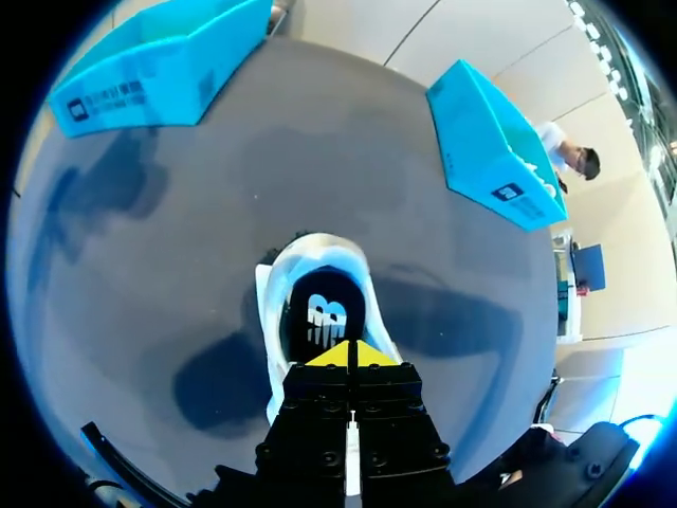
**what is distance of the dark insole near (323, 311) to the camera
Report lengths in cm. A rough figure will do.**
~16 cm.

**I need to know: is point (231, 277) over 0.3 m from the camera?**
No.

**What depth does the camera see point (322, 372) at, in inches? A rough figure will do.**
~3 in.

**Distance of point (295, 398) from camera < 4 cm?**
No.

